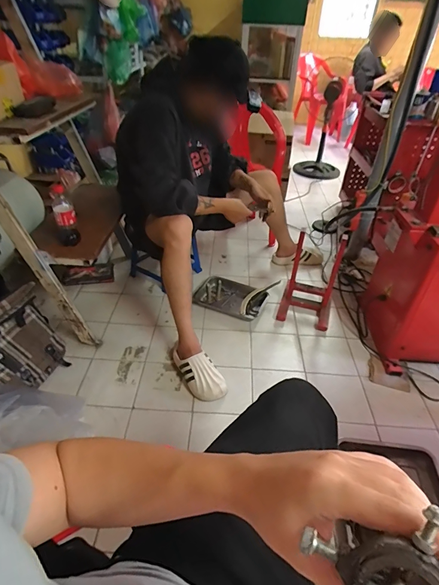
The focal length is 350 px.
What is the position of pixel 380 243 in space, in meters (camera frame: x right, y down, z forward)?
(0.650, -0.197, 1.416)

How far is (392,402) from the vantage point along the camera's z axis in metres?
1.19

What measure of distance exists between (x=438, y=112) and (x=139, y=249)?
4.520 feet

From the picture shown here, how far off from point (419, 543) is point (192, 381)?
1.02 m

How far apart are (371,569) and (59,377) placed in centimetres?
115.1

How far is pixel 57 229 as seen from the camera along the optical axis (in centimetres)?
109.0

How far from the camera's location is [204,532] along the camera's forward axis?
0.41 meters

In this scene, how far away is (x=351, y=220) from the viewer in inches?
66.20

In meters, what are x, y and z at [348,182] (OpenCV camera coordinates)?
(0.809, -0.689, 2.202)

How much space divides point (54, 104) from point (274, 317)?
1.06 metres

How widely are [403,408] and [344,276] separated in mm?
717

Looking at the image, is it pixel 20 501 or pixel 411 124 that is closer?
pixel 20 501

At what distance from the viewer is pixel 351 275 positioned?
173.6cm

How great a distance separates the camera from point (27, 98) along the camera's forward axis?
0.92m

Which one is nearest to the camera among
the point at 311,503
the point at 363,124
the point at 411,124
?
the point at 311,503

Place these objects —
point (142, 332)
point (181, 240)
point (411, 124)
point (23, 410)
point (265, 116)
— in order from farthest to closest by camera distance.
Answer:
point (265, 116), point (411, 124), point (142, 332), point (181, 240), point (23, 410)

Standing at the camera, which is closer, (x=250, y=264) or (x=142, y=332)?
(x=142, y=332)

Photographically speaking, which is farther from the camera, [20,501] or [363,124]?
[363,124]

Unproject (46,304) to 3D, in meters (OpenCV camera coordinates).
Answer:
(-0.710, 0.050, 1.445)

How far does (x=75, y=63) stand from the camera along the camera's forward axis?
5.216 feet

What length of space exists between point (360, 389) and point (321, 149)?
6.662 feet

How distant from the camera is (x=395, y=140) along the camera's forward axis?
1.44 meters

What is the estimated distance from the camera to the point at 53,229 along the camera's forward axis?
3.600 ft
